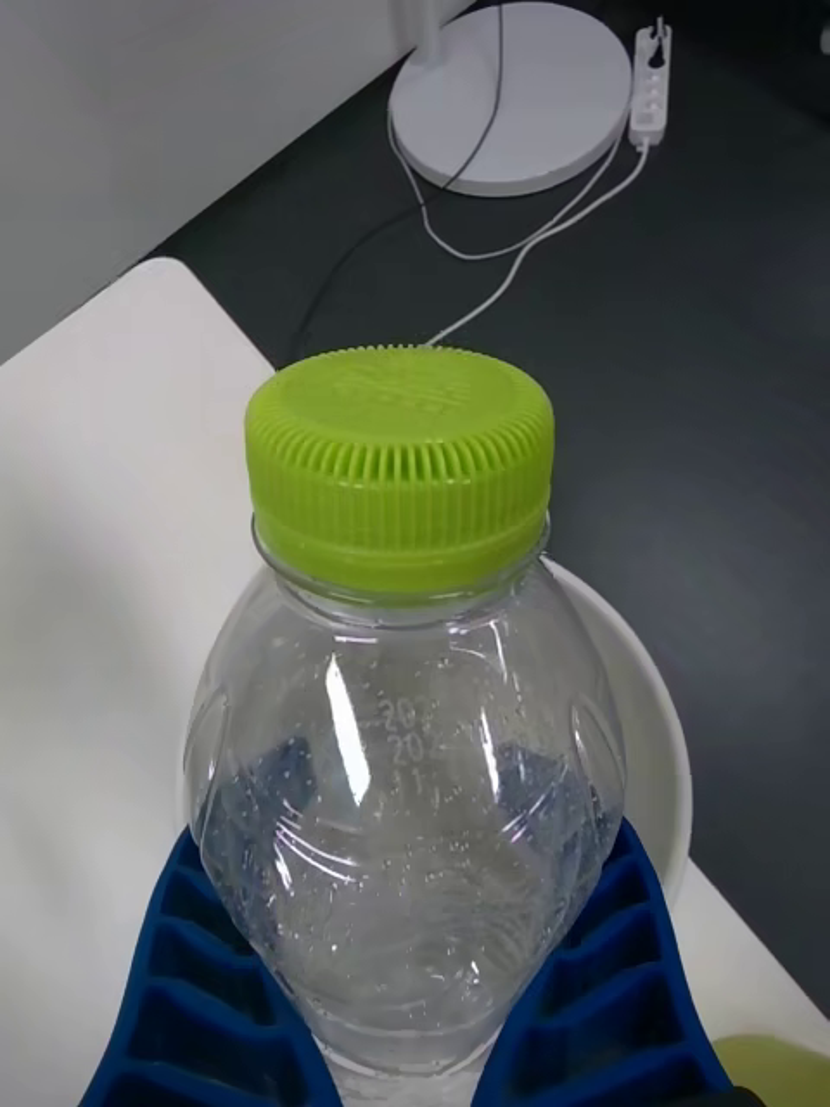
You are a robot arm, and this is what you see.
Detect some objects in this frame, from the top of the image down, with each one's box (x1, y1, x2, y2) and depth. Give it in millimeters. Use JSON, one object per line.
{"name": "white round stand base", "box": [389, 2, 631, 197], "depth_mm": 1597}
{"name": "white power strip", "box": [628, 19, 673, 147], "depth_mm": 1588}

